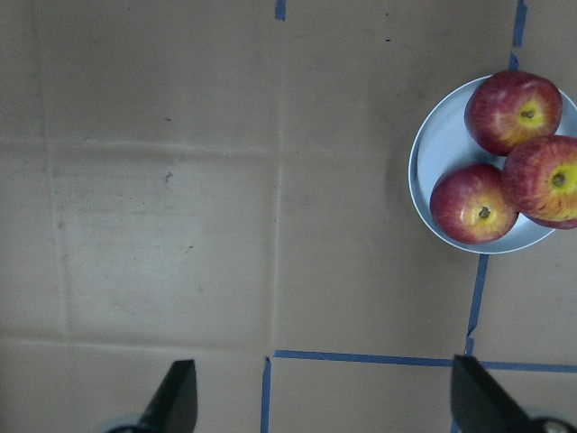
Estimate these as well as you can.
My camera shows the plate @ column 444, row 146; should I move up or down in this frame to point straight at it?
up
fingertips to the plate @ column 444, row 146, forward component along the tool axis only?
287 mm
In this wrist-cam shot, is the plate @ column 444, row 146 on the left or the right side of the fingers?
right
